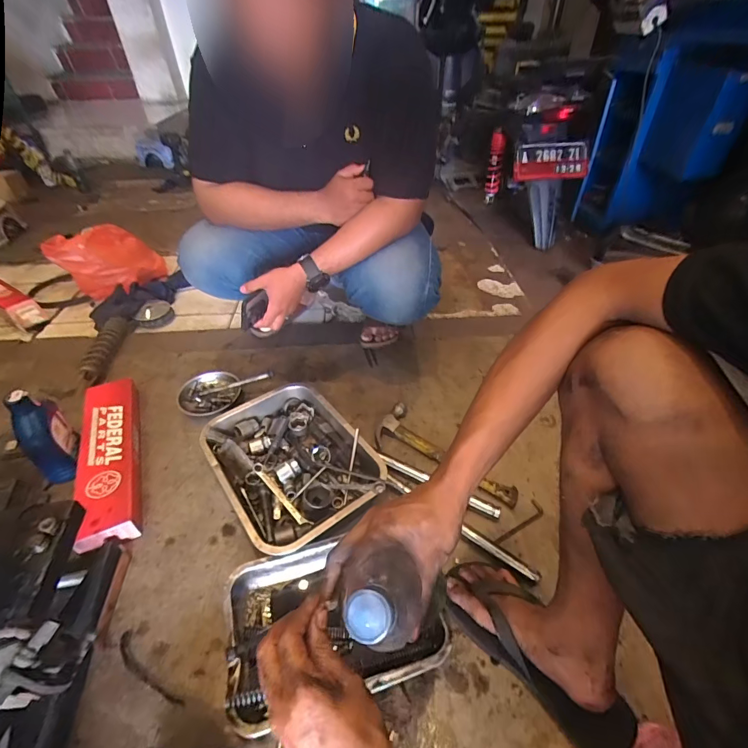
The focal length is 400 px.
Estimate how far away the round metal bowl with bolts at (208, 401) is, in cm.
96.4
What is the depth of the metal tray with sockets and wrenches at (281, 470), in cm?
79.1
